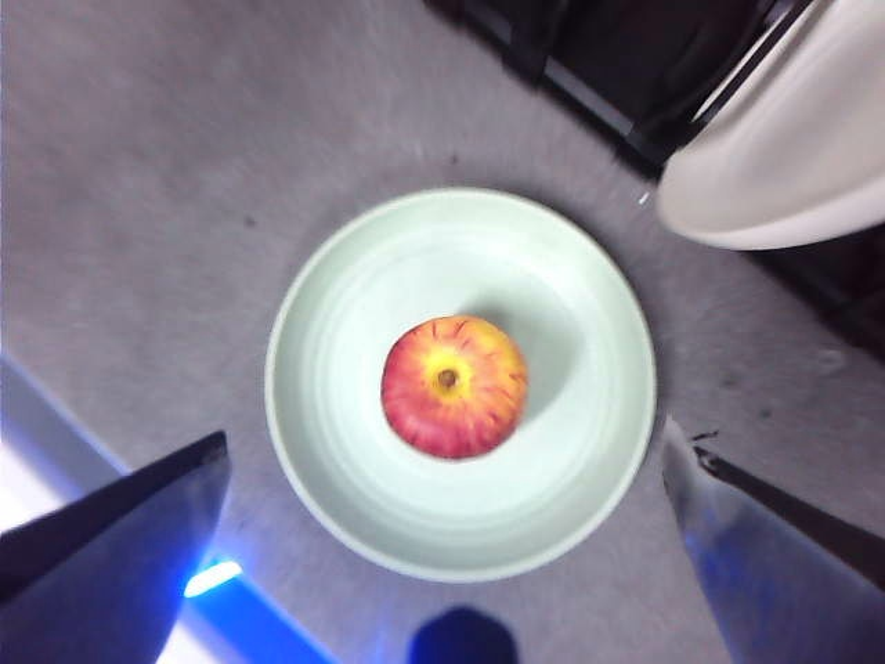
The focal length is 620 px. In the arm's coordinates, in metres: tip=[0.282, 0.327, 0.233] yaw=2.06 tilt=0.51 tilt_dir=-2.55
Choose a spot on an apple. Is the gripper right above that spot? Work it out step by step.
Apple: pixel (452, 381)
Where the gripper would land: (469, 432)
Error right in the picture ≈ -0.007 m
Error up in the picture ≈ 0.022 m
Picture right, in the arm's axes = (cos(yaw), sin(yaw)) = (cos(2.06), sin(2.06)) = (-0.470, 0.883)
Picture up, in the arm's axes = (-sin(yaw), cos(yaw)) = (-0.883, -0.470)
Move = error right * picture right + error up * picture up = -0.007 * (-0.470, 0.883) + 0.022 * (-0.883, -0.470) = (-0.016, -0.017) m
New position = tip + move = (0.282, 0.327) + (-0.016, -0.017) = (0.266, 0.310) m
Distance to move = sqrt((-0.016)^2 + (-0.017)^2) = 0.023 m
Lined up (within 0.02 m)? 0.023 >= 0.02, so no
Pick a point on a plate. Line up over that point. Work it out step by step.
Plate: pixel (495, 256)
Where the gripper would land: (469, 432)
Error right in the picture ≈ 0.012 m
Error up in the picture ≈ 0.093 m
Picture right, in the arm's axes = (cos(yaw), sin(yaw)) = (cos(2.06), sin(2.06)) = (-0.470, 0.883)
Picture up, in the arm's axes = (-sin(yaw), cos(yaw)) = (-0.883, -0.470)
Move = error right * picture right + error up * picture up = 0.012 * (-0.470, 0.883) + 0.093 * (-0.883, -0.470) = (-0.088, -0.033) m
New position = tip + move = (0.282, 0.327) + (-0.088, -0.033) = (0.194, 0.294) m
Distance to move = sqrt((-0.088)^2 + (-0.033)^2) = 0.094 m
Lined up before moving (within 0.02 m)? 0.094 >= 0.02, so no
